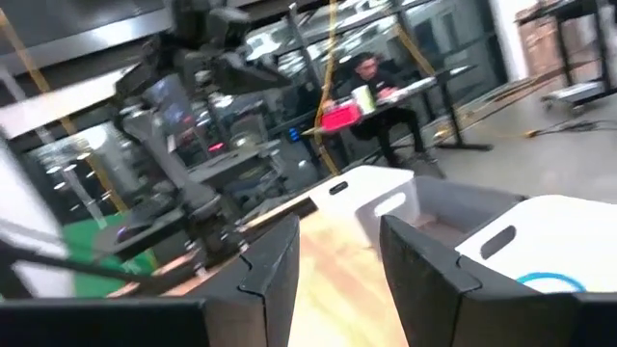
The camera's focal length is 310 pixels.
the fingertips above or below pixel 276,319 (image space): above
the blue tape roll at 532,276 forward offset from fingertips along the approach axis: 0.148 metres
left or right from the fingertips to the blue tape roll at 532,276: right
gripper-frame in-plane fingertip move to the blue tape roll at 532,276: 0.202 metres to the right and 0.142 metres down
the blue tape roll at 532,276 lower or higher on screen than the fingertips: lower
